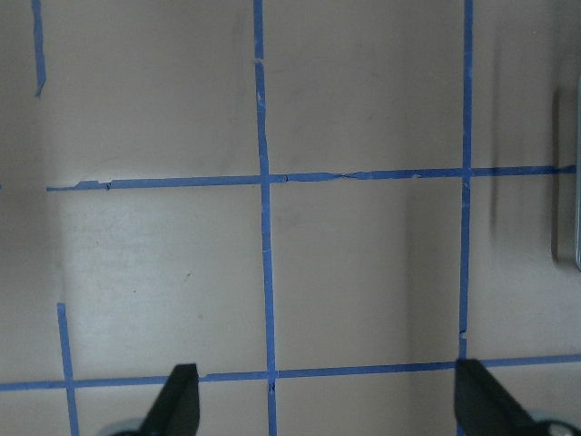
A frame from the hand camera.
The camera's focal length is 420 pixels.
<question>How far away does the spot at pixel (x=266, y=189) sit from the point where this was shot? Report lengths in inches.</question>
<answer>19.3 in</answer>
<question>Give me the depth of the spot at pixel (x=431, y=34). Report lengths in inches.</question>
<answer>18.8 in</answer>
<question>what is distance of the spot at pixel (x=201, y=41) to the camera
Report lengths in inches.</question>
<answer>18.5 in</answer>
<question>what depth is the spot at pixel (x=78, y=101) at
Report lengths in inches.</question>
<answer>18.6 in</answer>
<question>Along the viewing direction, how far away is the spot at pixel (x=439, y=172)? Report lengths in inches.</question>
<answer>19.5 in</answer>
